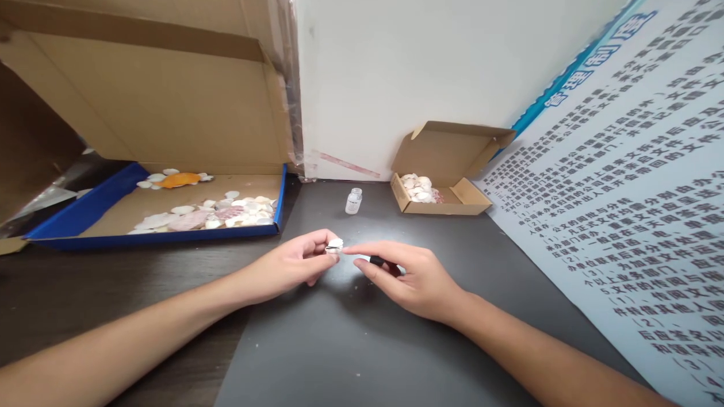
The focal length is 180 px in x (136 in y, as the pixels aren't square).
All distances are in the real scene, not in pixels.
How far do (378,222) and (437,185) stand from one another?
23.8cm

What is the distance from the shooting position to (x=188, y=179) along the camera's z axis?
33.2cm

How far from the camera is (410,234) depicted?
0.320m

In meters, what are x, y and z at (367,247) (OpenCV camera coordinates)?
(0.005, 0.059, 0.184)

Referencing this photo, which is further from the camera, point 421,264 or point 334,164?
point 334,164

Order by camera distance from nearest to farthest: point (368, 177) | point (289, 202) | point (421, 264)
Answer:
point (421, 264) → point (289, 202) → point (368, 177)

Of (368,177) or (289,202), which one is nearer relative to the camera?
(289,202)

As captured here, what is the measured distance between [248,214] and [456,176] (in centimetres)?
44.8

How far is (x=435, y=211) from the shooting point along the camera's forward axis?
369mm

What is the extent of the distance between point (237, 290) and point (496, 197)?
46.9cm

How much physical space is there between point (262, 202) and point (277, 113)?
201 millimetres

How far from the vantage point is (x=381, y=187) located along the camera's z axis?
1.405 ft

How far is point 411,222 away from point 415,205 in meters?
0.045

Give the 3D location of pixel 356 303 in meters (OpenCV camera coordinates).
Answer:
(-0.007, 0.156, 0.215)

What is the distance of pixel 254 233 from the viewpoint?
0.271 metres

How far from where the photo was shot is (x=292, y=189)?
1.215 feet

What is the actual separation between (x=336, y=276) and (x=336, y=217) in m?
0.130

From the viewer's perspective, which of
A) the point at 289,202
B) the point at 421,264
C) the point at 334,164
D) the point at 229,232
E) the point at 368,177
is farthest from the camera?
the point at 368,177

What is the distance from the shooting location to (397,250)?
6.99 inches

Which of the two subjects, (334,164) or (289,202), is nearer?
(289,202)

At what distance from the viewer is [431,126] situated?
29.9 cm

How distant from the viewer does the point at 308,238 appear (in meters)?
0.202

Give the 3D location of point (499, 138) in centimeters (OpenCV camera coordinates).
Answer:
(25.8, -16.3, 35.0)
